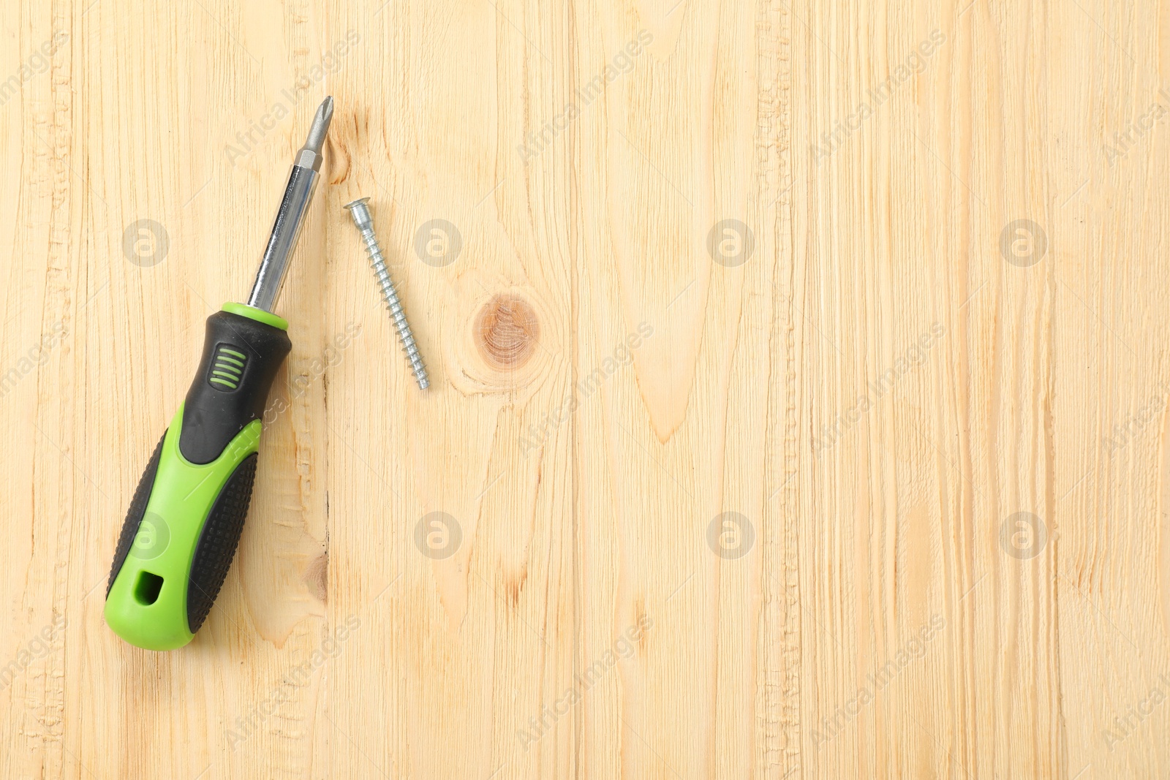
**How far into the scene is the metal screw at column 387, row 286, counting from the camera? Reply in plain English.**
The depth is 39.6 centimeters.

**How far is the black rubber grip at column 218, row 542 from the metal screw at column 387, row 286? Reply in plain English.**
My estimate is 10.8 centimeters.

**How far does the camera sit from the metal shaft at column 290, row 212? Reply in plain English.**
The depth is 38.0 centimeters.

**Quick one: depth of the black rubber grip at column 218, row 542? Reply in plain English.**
37.1 centimeters or so.

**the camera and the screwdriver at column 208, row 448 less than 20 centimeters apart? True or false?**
false

